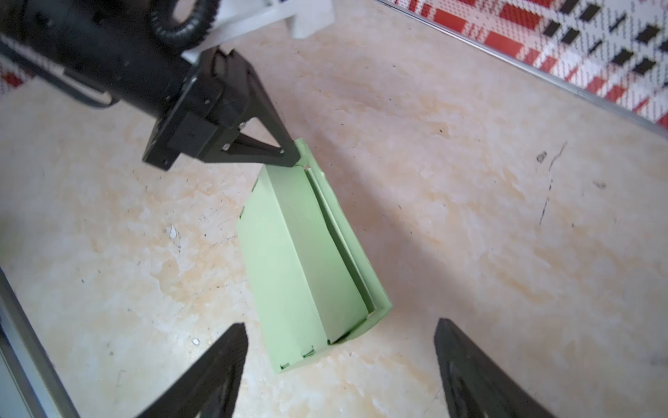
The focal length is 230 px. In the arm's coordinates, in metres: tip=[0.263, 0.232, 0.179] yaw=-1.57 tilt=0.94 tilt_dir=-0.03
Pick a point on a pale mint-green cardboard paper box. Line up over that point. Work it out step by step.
Pale mint-green cardboard paper box: at (321, 299)
Going straight down, the gripper lands at: (332, 335)
Gap right in the image ≈ -0.008 m
Gap up in the image ≈ 0.021 m
Image right, in the arm's axes = (cos(yaw), sin(yaw)) = (cos(-1.57), sin(-1.57)) = (0.001, -1.000)
Image up, in the arm's axes = (-sin(yaw), cos(yaw)) = (1.000, 0.001)
Move = gap right · image right + gap up · image up = -0.008 · (0.001, -1.000) + 0.021 · (1.000, 0.001) = (0.021, 0.008) m
New position = tip + move = (0.263, 0.232) + (0.021, 0.008) = (0.284, 0.240) m
Distance to move = √(0.021² + 0.008²) = 0.022 m
Lined up before moving (within 0.02 m)? 0.022 ≥ 0.02, so no
